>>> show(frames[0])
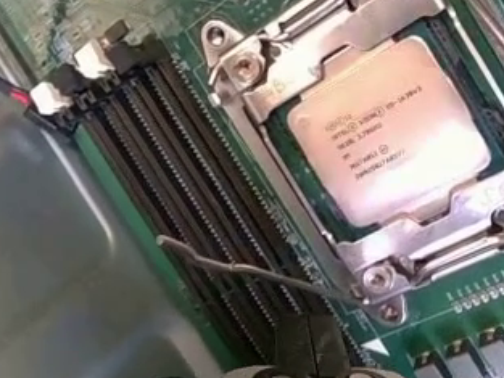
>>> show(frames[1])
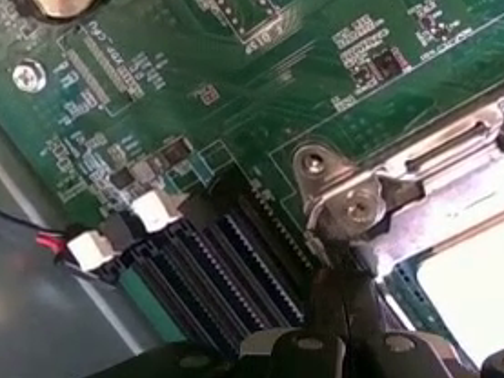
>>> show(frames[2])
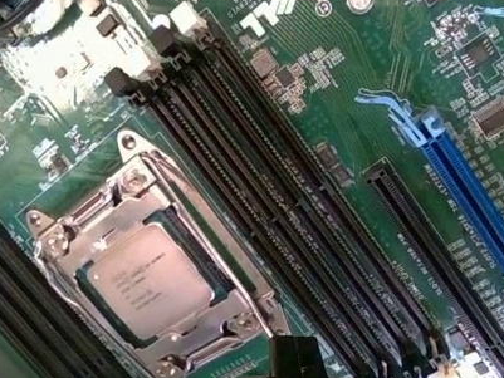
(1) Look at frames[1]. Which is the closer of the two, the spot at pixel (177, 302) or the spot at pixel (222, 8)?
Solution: The spot at pixel (222, 8).
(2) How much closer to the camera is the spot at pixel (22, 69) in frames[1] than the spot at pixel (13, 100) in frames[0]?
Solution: 2.9 centimetres.
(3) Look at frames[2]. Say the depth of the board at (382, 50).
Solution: About 15.9 centimetres.
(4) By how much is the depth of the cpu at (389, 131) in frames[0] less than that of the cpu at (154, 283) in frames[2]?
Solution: 2.8 centimetres.
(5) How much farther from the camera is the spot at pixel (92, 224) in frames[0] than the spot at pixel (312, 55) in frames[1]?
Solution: 5.4 centimetres.
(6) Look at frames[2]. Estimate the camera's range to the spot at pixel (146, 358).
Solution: About 20.6 centimetres.
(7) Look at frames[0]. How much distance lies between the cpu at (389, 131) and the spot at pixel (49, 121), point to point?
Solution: About 10.4 centimetres.
